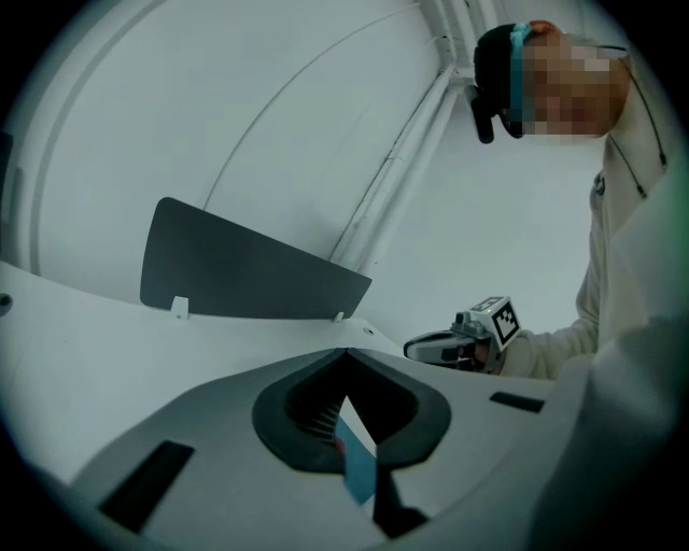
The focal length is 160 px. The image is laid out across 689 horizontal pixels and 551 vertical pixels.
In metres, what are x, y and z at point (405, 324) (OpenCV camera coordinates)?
(0.333, 0.286, 0.848)

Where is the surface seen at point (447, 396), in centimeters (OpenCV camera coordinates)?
(3.5, 4.2, 4.2)

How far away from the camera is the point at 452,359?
0.648 feet

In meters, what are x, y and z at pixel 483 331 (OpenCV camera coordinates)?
(0.216, 0.092, 0.199)

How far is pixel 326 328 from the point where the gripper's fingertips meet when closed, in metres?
0.593

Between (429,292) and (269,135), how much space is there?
3.110 feet

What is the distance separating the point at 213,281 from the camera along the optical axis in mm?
316

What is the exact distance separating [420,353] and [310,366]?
203mm

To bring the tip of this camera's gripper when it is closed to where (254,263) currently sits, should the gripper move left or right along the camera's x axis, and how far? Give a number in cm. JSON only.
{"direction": "left", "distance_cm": 23.2}

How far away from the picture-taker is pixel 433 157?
36.45 inches

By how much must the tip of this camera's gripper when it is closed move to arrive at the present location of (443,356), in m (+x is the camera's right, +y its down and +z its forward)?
(0.136, 0.070, 0.092)

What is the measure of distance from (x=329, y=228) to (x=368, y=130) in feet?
1.498

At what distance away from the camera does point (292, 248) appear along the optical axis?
42.8cm

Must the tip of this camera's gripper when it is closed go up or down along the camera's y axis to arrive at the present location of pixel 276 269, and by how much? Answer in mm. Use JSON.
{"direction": "up", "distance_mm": 63}

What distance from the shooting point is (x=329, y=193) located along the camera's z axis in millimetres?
580

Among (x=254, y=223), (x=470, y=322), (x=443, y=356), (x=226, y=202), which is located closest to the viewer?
(x=443, y=356)

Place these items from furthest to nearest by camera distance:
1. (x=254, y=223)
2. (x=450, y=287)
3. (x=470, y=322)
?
(x=450, y=287)
(x=254, y=223)
(x=470, y=322)

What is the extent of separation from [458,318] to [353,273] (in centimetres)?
46.4

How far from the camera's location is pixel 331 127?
1.457ft

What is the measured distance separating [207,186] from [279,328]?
461 millimetres

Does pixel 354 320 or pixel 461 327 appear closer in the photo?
pixel 461 327

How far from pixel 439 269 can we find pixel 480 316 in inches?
26.71

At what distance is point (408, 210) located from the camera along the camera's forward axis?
924 millimetres

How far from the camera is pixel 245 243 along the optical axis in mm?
335

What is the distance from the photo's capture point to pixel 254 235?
1.116 feet

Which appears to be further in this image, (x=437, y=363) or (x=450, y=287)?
(x=450, y=287)

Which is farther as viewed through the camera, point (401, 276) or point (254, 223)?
point (401, 276)
